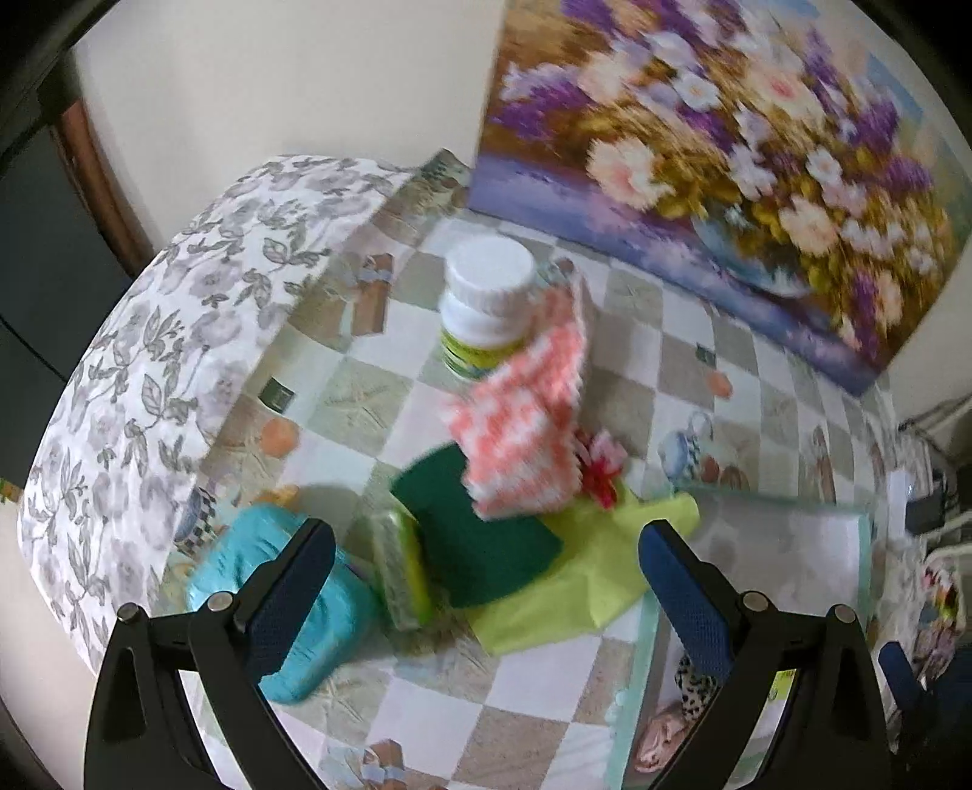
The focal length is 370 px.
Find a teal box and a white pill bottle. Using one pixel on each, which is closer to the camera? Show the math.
Teal box: at (339, 622), depth ≈ 13.0 cm
White pill bottle: at (486, 303), depth ≈ 19.5 cm
Comparison: 13.0 < 19.5
Closer: teal box
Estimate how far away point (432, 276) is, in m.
0.319
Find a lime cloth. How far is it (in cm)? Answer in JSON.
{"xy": [582, 578], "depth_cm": 22.5}
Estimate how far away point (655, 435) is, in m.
0.274
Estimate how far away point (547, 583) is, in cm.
22.1
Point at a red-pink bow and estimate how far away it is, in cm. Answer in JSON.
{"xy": [601, 471], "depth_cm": 23.8}
